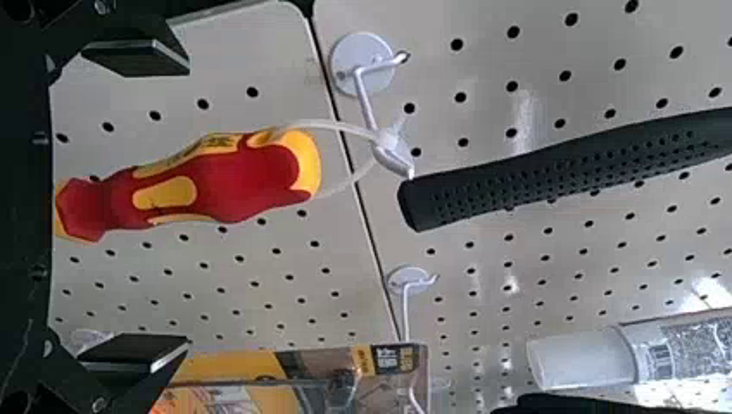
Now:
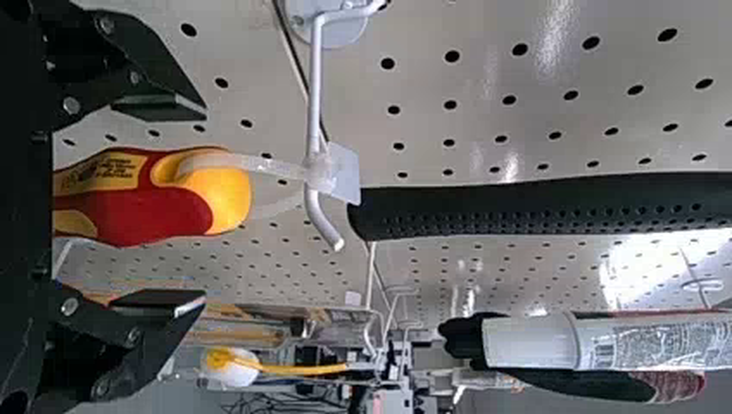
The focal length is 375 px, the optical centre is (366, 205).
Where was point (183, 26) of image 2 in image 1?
[249, 90]
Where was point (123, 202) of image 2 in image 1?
[226, 163]
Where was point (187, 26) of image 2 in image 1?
[252, 89]
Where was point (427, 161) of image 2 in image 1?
hidden
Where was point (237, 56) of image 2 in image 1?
[289, 111]
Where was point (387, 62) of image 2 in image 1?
[410, 106]
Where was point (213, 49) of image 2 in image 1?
[270, 106]
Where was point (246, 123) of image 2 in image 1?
hidden
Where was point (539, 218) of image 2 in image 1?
[565, 168]
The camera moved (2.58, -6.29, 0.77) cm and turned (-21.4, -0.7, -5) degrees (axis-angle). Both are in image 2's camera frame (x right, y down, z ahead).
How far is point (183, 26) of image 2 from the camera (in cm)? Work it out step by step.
In image 1: (249, 90)
Lens distortion: small
With the camera's turn undone = (249, 90) rotated by (21.4, 0.7, 5) degrees = (248, -105)
Disparity in y = -105 − 26 = -131 px
Pixels from centre = -105 − 205 = -310 px
Depth = (focal length × move down − pixels from centre × move ahead) ÷ disparity = (375 × (-6.29) − (-310) × 0.77) ÷ (-131) = (-2358.75 − (-238.7)) ÷ (-131) = -2120.05 ÷ (-131) = 16.2 cm
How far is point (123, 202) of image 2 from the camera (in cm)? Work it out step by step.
In image 1: (226, 163)
Lens distortion: small
With the camera's turn undone = (226, 163) rotated by (21.4, 0.7, 5) degrees = (225, -6)
Disparity in y = -6 − 202 = -208 px
Pixels from centre = -6 − 205 = -211 px
Depth = (focal length × move down − pixels from centre × move ahead) ÷ disparity = (375 × (-6.29) − (-211) × 0.77) ÷ (-208) = (-2358.75 − (-162.47)) ÷ (-208) = -2196.28 ÷ (-208) = 10.6 cm
